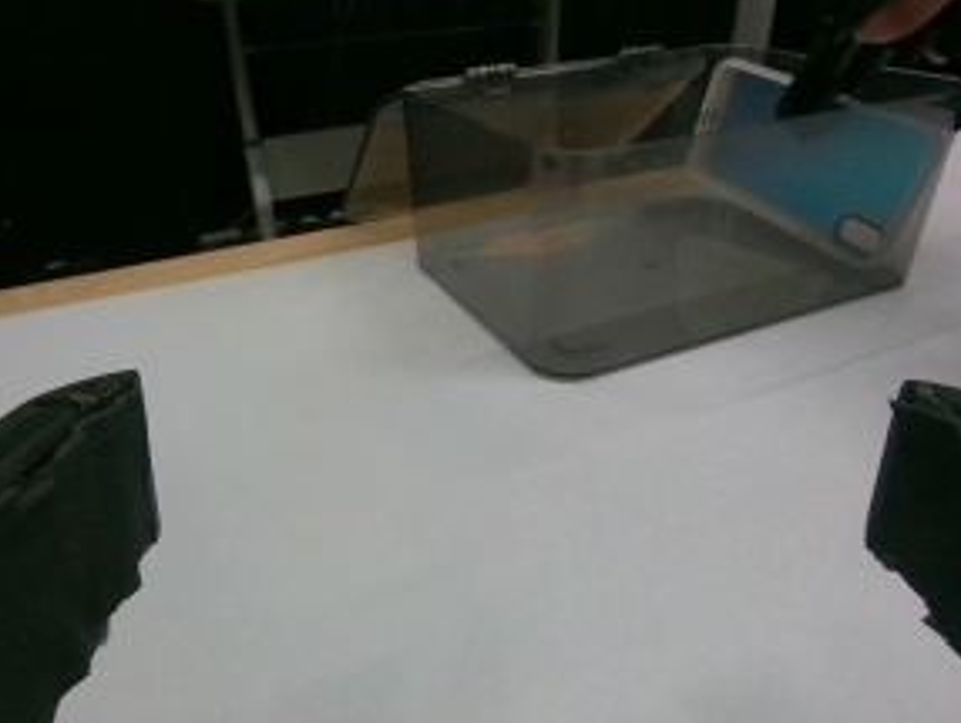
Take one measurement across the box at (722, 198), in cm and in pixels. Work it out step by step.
Actual size ≈ 25.6 cm
Edges: (419, 236), (939, 172)
Apparent size = √((939 − 419)² + (236 − 172)²) = 524 px
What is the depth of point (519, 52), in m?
1.89
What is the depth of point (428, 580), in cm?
22.6
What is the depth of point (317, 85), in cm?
176.4
